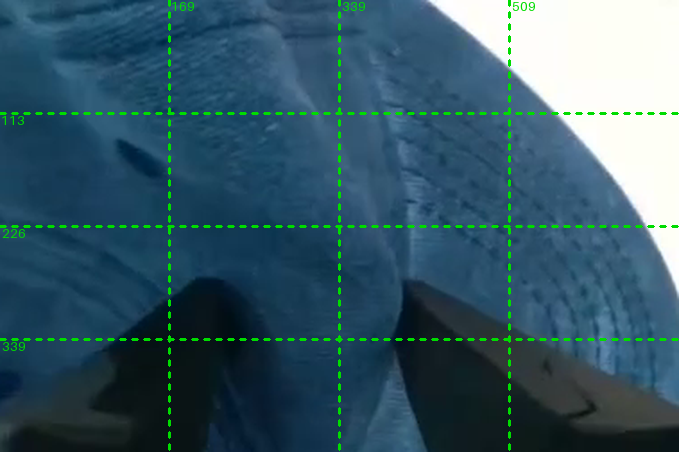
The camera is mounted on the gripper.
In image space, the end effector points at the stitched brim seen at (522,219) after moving up.
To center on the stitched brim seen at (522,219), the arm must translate right.
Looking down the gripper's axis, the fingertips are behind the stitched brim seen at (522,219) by 9 mm.
